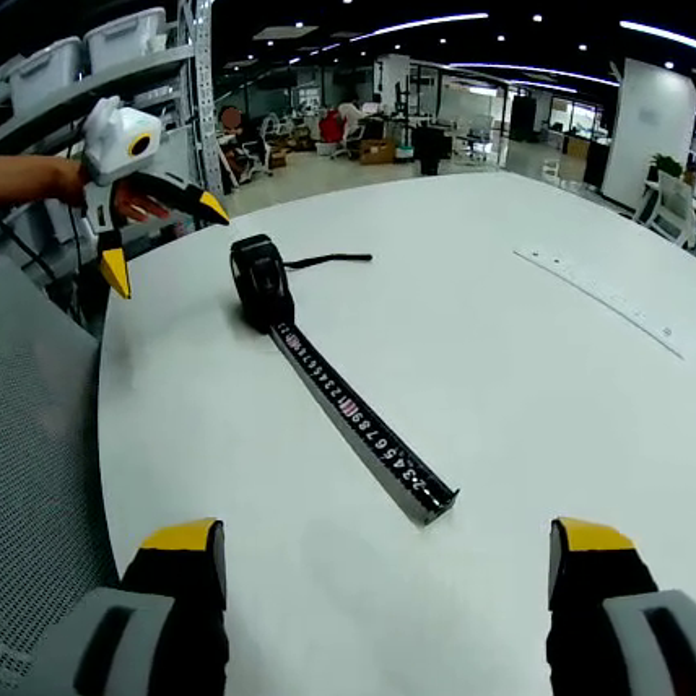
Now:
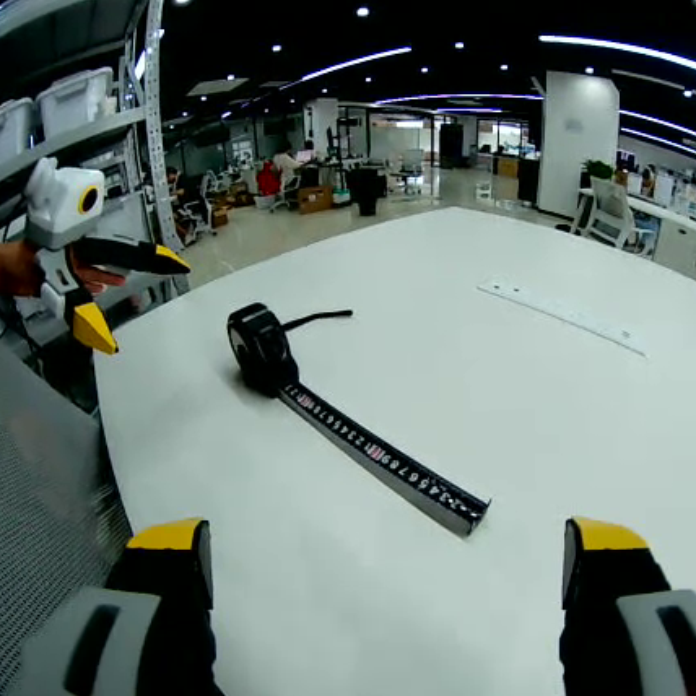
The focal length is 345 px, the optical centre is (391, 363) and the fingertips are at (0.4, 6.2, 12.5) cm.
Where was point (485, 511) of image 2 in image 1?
[451, 501]
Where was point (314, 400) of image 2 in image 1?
[301, 342]
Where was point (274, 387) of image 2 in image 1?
[266, 323]
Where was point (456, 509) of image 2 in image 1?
[418, 491]
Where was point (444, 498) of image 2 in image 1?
[408, 475]
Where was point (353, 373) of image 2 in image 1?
[354, 319]
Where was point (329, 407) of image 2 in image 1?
[314, 351]
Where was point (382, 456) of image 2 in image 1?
[354, 413]
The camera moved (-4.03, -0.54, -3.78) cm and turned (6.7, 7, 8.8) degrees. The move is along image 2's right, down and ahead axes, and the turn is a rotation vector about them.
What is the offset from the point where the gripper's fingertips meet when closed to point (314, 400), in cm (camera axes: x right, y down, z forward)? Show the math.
Same point in image 1: (301, 342)
Lens distortion: small
With the camera's turn undone = (301, 342) rotated by (-6.7, -7, -8.8) degrees = (255, 400)
Disparity in x = 255 − 314 = -59 px
Pixels from centre = 255 − 391 = -136 px
Depth = (focal length × move right − pixels from centre × move ahead) ÷ disparity = (345 × (-4.03) − (-136) × (-3.78)) ÷ (-59) = (-1390.35 − 514.08) ÷ (-59) = -1904.43 ÷ (-59) = 32.3 cm
Right of the camera ≈ -7.4 cm
Down from the camera ≈ 3.6 cm
Offset = (right, down, depth) − fingertips = (-7.4, 3.6, 32.3) − (0.4, 6.2, 12.5) = (-7.8, -2.6, 19.8) cm
Would the fingertips close on that exact spot? no
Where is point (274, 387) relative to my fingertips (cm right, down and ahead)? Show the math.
Same point in image 1: (266, 323)
Lens distortion: small
With the camera's turn undone = (266, 323) rotated by (-6.7, -7, -8.8) degrees = (215, 386)
Disparity in x = 215 − 274 = -59 px
Pixels from centre = 215 − 391 = -176 px
Depth = (focal length × move right − pixels from centre × move ahead) ÷ disparity = (345 × (-4.03) − (-176) × (-3.78)) ÷ (-59) = (-1390.35 − 665.28) ÷ (-59) = -2055.63 ÷ (-59) = 34.8 cm
Right of the camera ≈ -12.5 cm
Down from the camera ≈ 2.6 cm
Offset = (right, down, depth) − fingertips = (-12.5, 2.6, 34.8) − (0.4, 6.2, 12.5) = (-12.9, -3.6, 22.3) cm
Would the fingertips close on that exact spot? no
